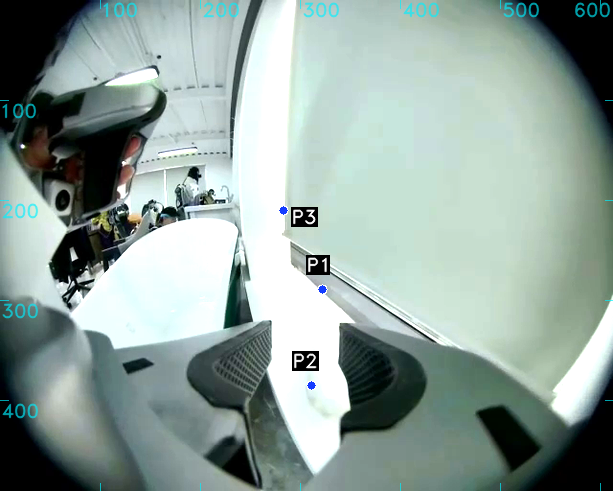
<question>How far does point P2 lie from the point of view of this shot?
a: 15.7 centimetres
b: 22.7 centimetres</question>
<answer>b</answer>
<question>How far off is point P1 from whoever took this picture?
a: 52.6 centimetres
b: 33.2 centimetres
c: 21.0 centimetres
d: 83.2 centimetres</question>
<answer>a</answer>
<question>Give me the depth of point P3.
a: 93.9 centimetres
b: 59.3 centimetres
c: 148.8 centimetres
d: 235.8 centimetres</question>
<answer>b</answer>
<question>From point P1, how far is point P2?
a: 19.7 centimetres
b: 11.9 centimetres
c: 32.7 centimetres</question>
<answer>c</answer>
